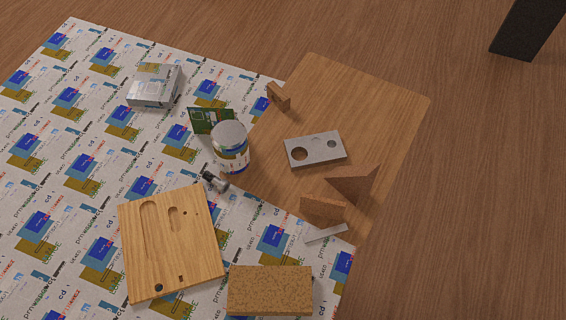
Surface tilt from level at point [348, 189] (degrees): 90°
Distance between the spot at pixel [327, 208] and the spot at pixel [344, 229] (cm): 5.9 cm
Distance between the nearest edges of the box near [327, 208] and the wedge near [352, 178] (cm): 3.7 cm
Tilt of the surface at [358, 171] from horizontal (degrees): 54°
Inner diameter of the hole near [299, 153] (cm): 3.8 cm
